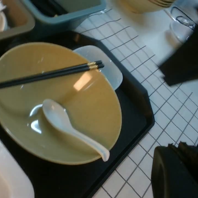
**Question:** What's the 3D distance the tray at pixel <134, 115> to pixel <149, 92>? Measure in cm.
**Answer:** 11.0

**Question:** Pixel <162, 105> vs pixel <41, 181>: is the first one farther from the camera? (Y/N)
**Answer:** Y

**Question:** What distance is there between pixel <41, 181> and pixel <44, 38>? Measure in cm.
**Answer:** 30.7

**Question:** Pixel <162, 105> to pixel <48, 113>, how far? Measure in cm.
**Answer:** 32.4

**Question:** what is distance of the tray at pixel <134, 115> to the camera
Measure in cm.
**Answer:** 56.7

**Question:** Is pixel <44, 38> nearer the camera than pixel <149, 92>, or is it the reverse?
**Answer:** pixel <44, 38>

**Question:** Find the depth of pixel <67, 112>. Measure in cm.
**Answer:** 47.3

